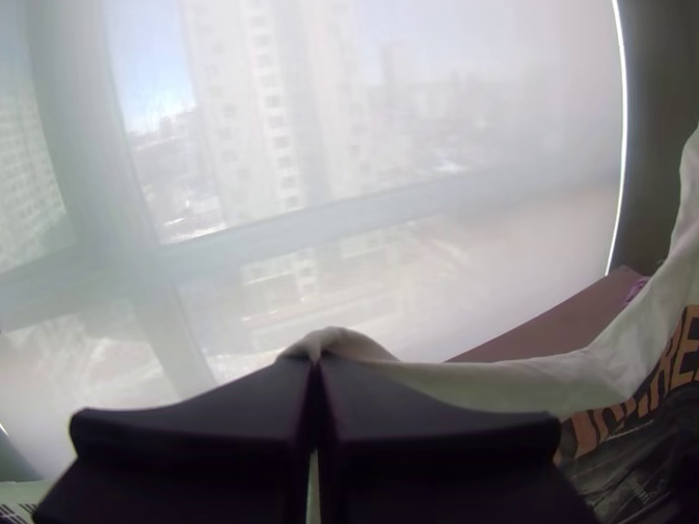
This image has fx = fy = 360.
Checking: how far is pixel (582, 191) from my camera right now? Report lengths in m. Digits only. 0.83
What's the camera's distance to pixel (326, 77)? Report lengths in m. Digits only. 0.52
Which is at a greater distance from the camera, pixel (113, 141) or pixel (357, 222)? pixel (357, 222)
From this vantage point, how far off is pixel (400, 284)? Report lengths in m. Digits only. 0.73
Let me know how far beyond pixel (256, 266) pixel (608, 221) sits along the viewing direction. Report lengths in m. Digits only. 0.32
